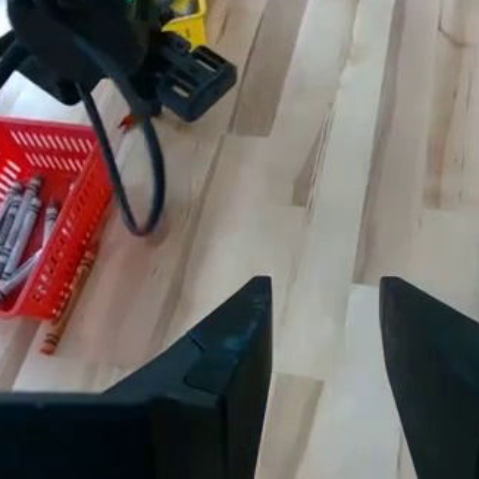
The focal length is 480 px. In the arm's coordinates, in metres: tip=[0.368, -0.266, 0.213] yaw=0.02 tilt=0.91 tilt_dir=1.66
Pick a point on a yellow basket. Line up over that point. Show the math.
Yellow basket: at (188, 22)
Going straight down, the gripper lands at: (338, 436)
Gap right in the picture ≈ -0.114 m
Gap up in the picture ≈ 0.328 m
Picture right, in the arm's axes = (cos(yaw), sin(yaw)) = (cos(0.02), sin(0.02)) = (1.000, 0.020)
Picture up, in the arm's axes = (-sin(yaw), cos(yaw)) = (-0.020, 1.000)
Move = gap right · picture right + gap up · picture up = -0.114 · (1.000, 0.020) + 0.328 · (-0.020, 1.000) = (-0.121, 0.326) m
Target = tip + move = (0.368, -0.266) + (-0.121, 0.326) = (0.247, 0.060) m
Distance to move = √((-0.121)² + 0.326²) = 0.348 m
Lined up before the move (within 0.02 m)? 0.348 ≥ 0.02, so no
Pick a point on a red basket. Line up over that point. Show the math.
Red basket: at (15, 149)
Going straight down, the gripper lands at: (338, 436)
Gap right in the picture ≈ -0.262 m
Gap up in the picture ≈ 0.220 m
Picture right, in the arm's axes = (cos(yaw), sin(yaw)) = (cos(0.02), sin(0.02)) = (1.000, 0.020)
Picture up, in the arm's axes = (-sin(yaw), cos(yaw)) = (-0.020, 1.000)
Move = gap right · picture right + gap up · picture up = -0.262 · (1.000, 0.020) + 0.220 · (-0.020, 1.000) = (-0.266, 0.215) m
Target = tip + move = (0.368, -0.266) + (-0.266, 0.215) = (0.102, -0.051) m
Distance to move = √((-0.266)² + 0.215²) = 0.342 m
Lined up before the move (within 0.02 m)? 0.342 ≥ 0.02, so no
